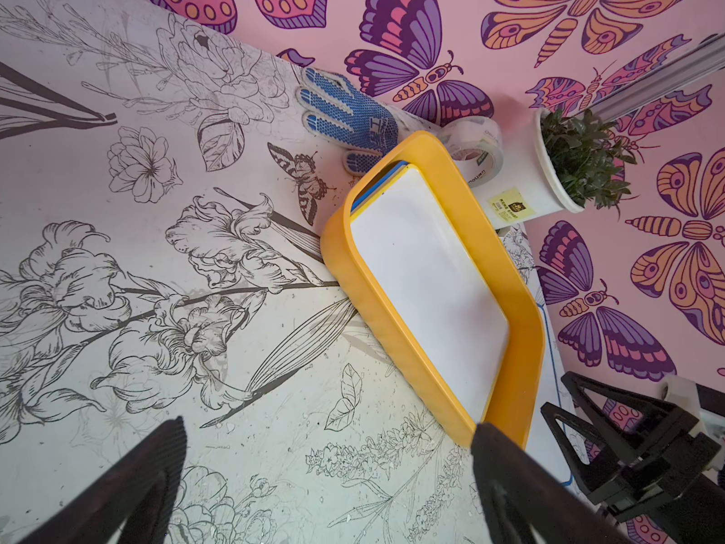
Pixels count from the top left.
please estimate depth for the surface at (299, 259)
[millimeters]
About 323 millimeters.
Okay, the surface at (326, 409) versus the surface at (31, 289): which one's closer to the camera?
The surface at (31, 289).
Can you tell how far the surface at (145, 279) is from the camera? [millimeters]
About 225 millimeters.
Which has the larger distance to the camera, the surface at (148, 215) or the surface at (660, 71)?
The surface at (660, 71).
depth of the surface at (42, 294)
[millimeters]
About 184 millimeters.
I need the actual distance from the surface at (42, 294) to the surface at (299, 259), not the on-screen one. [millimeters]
About 204 millimeters.
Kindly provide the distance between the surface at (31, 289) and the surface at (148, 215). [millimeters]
About 89 millimeters.
